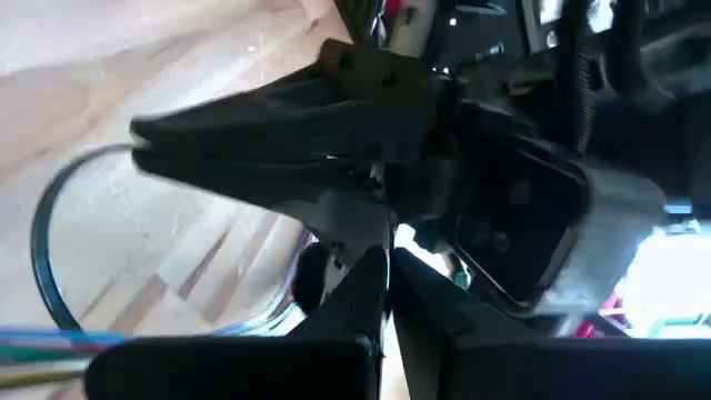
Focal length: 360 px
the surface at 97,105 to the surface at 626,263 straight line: 20.1 centimetres
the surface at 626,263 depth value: 9.8 centimetres
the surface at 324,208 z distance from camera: 11.1 centimetres
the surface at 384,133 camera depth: 10.6 centimetres
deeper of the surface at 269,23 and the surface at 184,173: the surface at 269,23
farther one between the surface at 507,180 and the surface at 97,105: the surface at 97,105
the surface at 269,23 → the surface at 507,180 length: 25.0 centimetres
